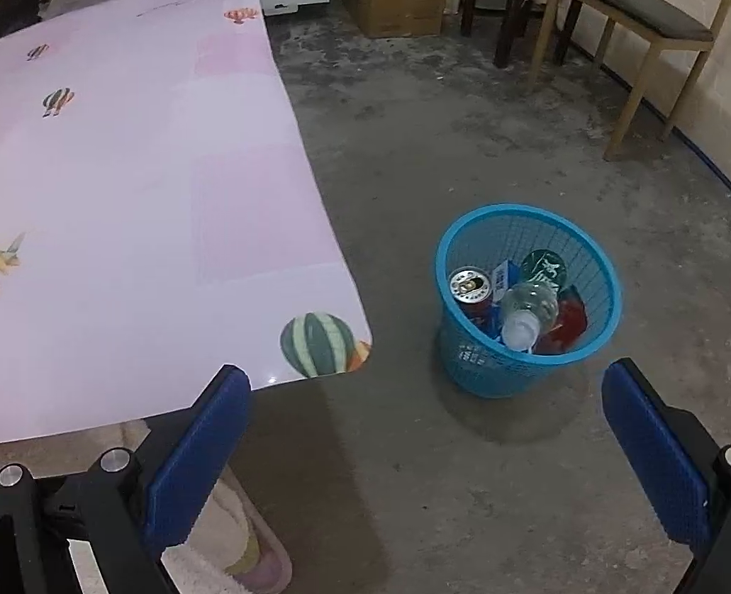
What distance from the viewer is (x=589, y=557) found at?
1.657 feet

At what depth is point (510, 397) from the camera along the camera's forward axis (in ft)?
2.157

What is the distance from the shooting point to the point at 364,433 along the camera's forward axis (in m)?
0.633

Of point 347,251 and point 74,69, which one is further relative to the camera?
point 347,251

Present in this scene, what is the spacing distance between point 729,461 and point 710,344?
895mm

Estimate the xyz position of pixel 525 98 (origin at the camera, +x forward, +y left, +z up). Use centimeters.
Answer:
(114.6, -46.9, 59.2)

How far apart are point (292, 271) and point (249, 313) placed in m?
0.029

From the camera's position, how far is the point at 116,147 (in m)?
0.252

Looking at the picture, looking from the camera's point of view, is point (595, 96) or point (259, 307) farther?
point (595, 96)

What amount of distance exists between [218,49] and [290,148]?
176mm

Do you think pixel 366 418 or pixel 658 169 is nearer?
pixel 366 418

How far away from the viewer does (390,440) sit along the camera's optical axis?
0.626 meters

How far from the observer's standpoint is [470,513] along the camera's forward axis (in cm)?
56.2

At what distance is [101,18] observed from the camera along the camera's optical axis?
424mm

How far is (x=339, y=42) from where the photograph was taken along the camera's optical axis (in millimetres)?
1314

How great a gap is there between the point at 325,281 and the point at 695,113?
1.431 metres

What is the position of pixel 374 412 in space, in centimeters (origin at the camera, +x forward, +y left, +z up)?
(64.9, -1.1, -17.6)
